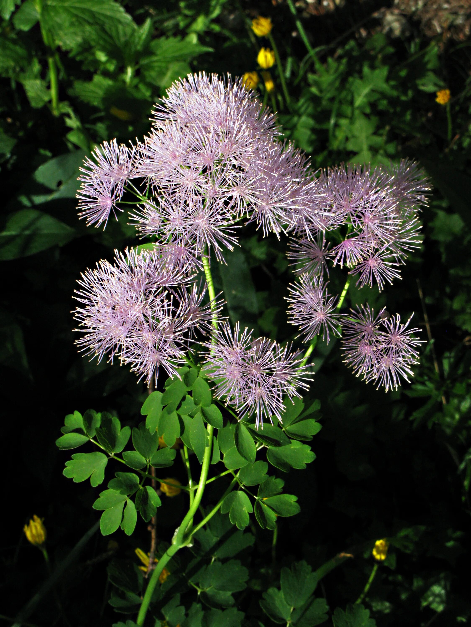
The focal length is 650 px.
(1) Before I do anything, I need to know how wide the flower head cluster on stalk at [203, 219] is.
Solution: ~15.7 cm
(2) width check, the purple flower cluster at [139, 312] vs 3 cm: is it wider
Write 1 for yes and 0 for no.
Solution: 1
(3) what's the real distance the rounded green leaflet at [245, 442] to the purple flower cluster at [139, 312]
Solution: ~7.7 cm
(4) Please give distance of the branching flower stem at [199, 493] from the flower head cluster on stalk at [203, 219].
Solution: ~13.3 cm
